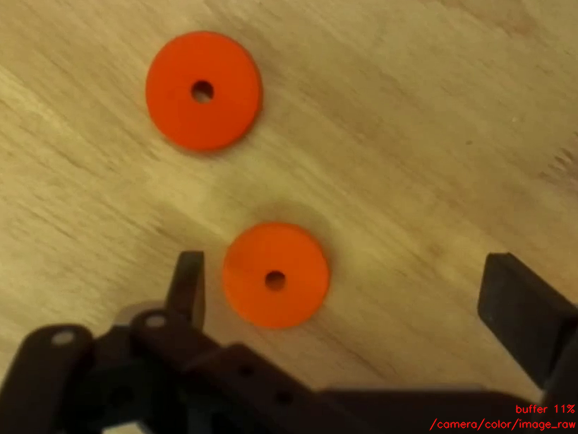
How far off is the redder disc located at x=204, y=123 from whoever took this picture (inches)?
About 6.3 inches
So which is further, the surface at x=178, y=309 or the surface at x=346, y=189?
The surface at x=346, y=189
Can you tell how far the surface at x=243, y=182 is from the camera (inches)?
About 6.9 inches
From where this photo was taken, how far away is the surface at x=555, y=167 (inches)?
About 7.2 inches
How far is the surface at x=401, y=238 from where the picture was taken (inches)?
About 7.3 inches
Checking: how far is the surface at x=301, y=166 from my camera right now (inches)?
About 6.9 inches
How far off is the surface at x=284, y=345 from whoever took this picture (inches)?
About 7.5 inches
